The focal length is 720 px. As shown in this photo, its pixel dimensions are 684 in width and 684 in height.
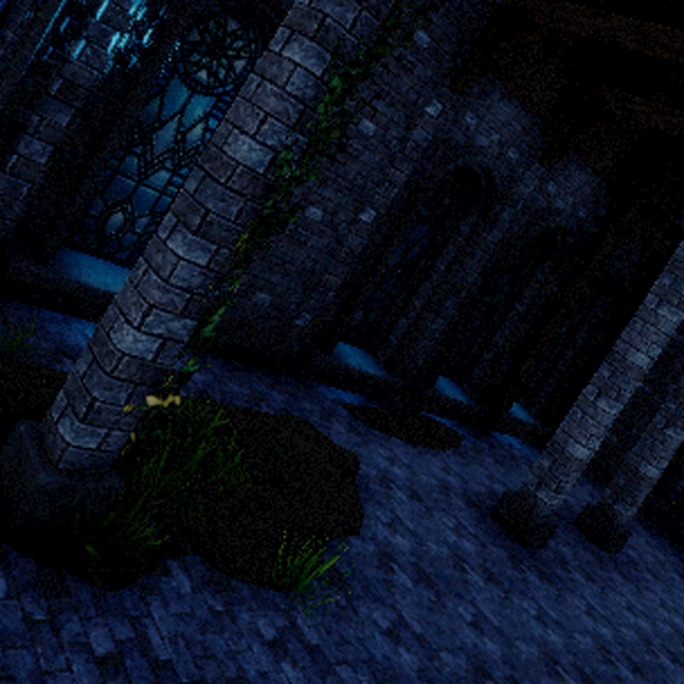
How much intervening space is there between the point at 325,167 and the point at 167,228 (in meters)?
5.35

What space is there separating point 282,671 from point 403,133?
7513mm

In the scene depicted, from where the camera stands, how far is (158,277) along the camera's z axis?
16.8 feet

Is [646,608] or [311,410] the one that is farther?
[646,608]

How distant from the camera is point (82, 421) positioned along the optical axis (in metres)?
5.36

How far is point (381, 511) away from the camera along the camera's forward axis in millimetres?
9462

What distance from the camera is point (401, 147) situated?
1075 cm

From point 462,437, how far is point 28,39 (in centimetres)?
1088

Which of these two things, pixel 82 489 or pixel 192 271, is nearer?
pixel 192 271

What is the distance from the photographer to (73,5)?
281 inches

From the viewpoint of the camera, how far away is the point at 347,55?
4876 millimetres

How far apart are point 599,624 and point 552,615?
1090mm

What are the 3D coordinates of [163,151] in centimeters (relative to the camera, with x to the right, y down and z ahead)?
(-231, -249, 906)

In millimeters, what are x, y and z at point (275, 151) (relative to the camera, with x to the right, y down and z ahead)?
(-473, -1376, 4990)

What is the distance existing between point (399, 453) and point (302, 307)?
278 cm

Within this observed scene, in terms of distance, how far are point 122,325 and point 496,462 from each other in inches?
426

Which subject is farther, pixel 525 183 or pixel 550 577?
pixel 525 183

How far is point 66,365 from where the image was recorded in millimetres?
8026

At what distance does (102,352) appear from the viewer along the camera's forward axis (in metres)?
5.33

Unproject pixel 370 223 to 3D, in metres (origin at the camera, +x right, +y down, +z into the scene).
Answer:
(0.45, -1.92, 11.19)

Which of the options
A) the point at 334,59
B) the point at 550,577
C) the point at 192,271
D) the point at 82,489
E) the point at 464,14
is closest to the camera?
the point at 334,59

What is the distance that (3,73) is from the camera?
7.03m

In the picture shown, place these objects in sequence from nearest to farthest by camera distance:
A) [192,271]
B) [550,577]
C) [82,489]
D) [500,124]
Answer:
[192,271], [82,489], [550,577], [500,124]
